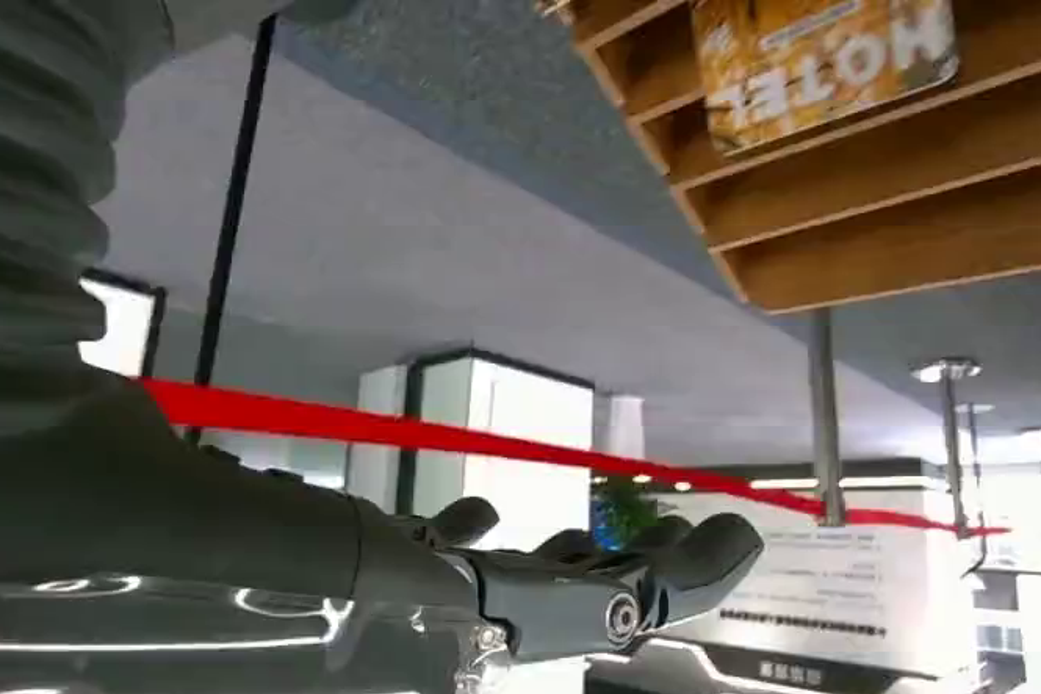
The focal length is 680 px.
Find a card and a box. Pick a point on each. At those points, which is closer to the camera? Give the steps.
Card: pixel (816, 57), depth: about 14.9 cm
Box: pixel (897, 155), depth: about 17.7 cm
Compare the depths: 14.9 < 17.7
Answer: card
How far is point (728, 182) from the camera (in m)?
0.21
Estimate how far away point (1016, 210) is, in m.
0.18
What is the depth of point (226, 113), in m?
1.58
